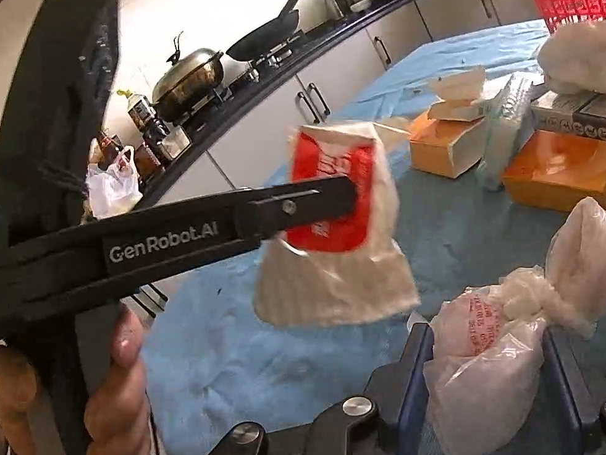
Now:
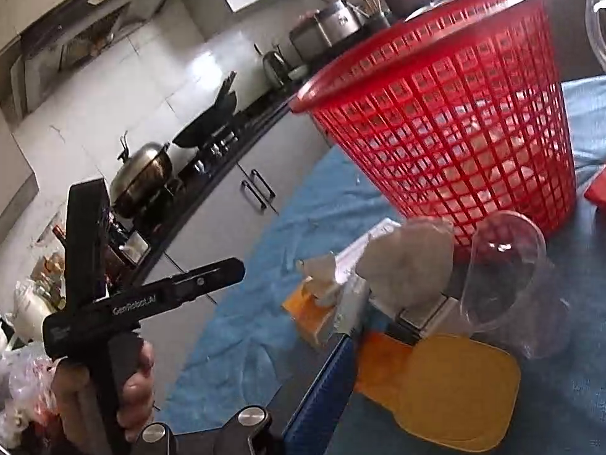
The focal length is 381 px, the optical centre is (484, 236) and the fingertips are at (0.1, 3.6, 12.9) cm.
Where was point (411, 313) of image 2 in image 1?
[594, 109]
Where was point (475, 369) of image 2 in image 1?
out of view
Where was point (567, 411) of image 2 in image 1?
out of view
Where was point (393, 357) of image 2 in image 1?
[570, 151]
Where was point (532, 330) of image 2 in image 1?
out of view
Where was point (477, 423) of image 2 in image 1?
out of view
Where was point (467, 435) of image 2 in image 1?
out of view
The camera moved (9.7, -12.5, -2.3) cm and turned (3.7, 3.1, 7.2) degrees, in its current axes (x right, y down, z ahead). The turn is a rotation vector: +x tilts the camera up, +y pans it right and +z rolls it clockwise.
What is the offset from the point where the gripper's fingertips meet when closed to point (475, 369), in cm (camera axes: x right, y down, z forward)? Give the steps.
Same point in image 1: out of view, so can't triangulate
Depth ≈ 20.2 cm
Right of the camera ≈ -0.5 cm
Down from the camera ≈ 7.4 cm
Offset = (right, down, depth) − fingertips = (-0.5, 7.4, 20.2) − (0.1, 3.6, 12.9) = (-0.6, 3.8, 7.3) cm
Would the fingertips close on that exact spot? no
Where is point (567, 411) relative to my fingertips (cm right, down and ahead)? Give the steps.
Same point in image 1: out of view, so can't triangulate
Depth ≈ 19.9 cm
Right of the camera ≈ 4.8 cm
Down from the camera ≈ 10.1 cm
Offset = (right, down, depth) − fingertips = (4.8, 10.1, 19.9) − (0.1, 3.6, 12.9) = (4.7, 6.5, 7.0) cm
Would the fingertips close on that exact spot? no
